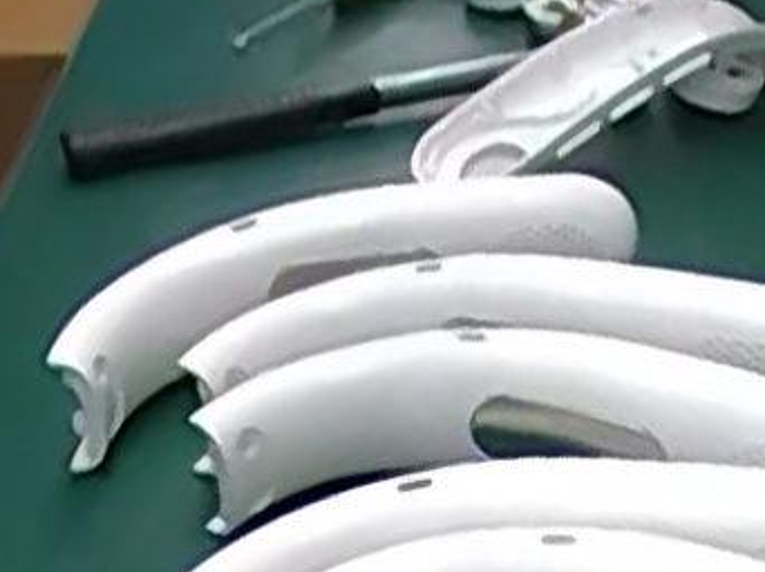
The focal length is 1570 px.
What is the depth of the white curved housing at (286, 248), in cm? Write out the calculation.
Endpoints: (72, 422), (631, 201)
Actual span ≈ 19.8 cm
Span in the image = √((631 − 72)² + (422 − 201)²) = 601 px
Depth = focal length × actual span / span in the image = 1570 × 19.8 / 601 = 51.7 cm
